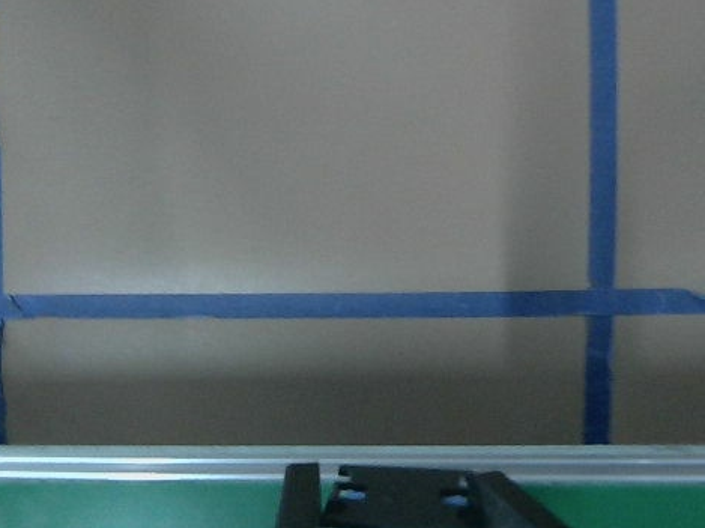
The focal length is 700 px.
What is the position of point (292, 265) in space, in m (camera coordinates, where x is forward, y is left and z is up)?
(0.274, 0.024, -0.001)

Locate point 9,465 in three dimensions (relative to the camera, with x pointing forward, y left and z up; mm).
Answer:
(221, 109, -64)

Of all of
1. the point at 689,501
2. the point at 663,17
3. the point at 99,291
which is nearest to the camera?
the point at 689,501

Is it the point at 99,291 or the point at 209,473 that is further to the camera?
the point at 99,291

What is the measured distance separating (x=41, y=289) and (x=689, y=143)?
0.259 m

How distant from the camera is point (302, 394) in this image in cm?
27.9

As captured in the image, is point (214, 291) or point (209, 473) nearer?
point (209, 473)

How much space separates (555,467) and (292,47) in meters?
0.176

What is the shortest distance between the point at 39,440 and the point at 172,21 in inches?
7.07

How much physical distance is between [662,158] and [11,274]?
0.260 metres

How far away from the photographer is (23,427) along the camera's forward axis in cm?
29.1

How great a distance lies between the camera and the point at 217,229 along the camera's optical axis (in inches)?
10.86

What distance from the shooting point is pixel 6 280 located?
0.286 metres

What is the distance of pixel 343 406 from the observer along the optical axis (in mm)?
278

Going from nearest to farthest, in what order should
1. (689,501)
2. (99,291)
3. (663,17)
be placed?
(689,501) < (663,17) < (99,291)

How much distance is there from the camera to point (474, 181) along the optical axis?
0.870ft

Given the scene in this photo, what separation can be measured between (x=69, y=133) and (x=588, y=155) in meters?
0.202

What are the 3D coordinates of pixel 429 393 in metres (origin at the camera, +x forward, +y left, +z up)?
(0.274, -0.030, -0.051)

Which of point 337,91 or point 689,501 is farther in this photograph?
point 337,91

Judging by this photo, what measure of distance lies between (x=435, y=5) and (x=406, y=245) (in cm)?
9.1

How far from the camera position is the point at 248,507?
21.1 centimetres

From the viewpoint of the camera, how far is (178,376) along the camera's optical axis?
283mm

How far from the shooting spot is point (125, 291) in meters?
0.282
